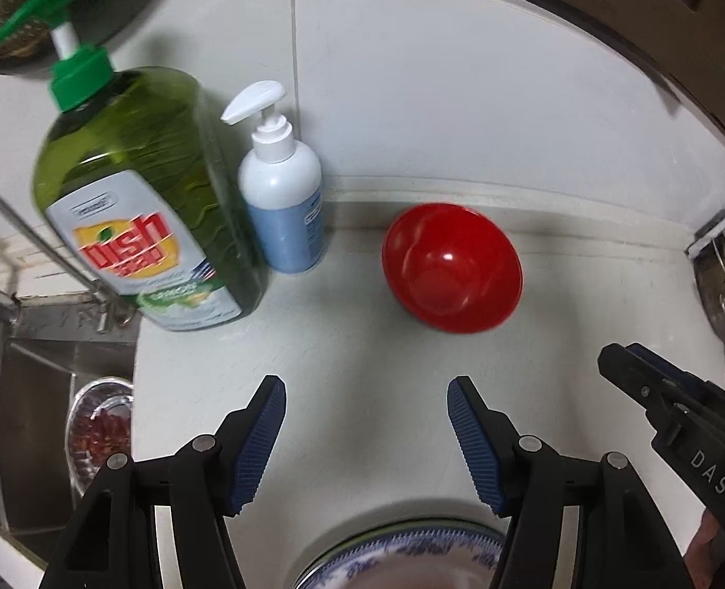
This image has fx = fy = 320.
Which is nearer to the camera, would you say: the red bowl located at (452, 275) or the green dish soap bottle located at (148, 207)? the green dish soap bottle
Tell me the distance from the viewpoint to the blue-and-white plate located at (402, 570). 7.1 in
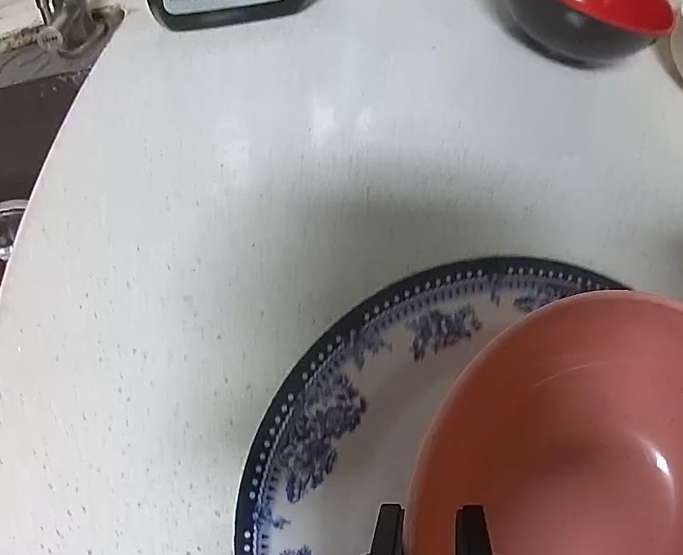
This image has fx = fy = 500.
Which is nearer to the camera, would you say: the pink plate located at (603, 477) or pixel (473, 185)? the pink plate located at (603, 477)
Tell me the distance from the viewpoint to the blue-patterned white plate located at (325, 411). 6.4 in
